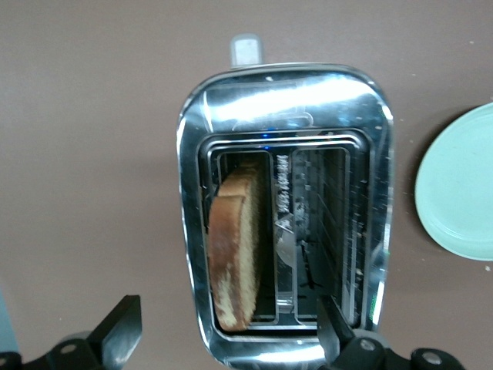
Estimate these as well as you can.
I want to know the distance between the gripper fingertips and the mint-green plate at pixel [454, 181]. Measure in centimeters.

Roughly 35 cm

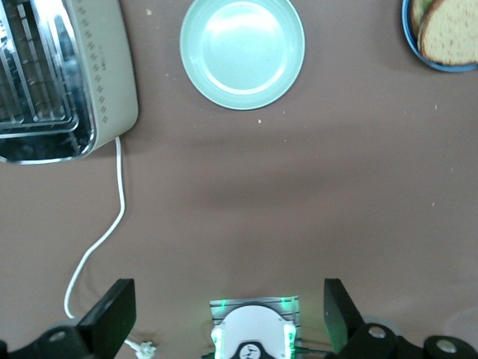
I want to know the distance between the gripper fingertips and the mint-green plate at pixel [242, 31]. Measure in centimeters.

Roughly 45 cm

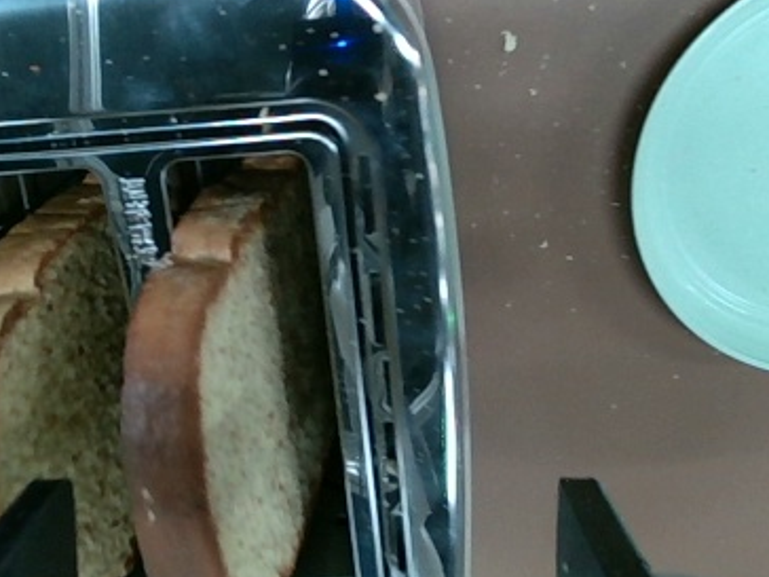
I want to know the distance between the gripper fingertips and the toaster. Measure in centimeters.

Roughly 11 cm

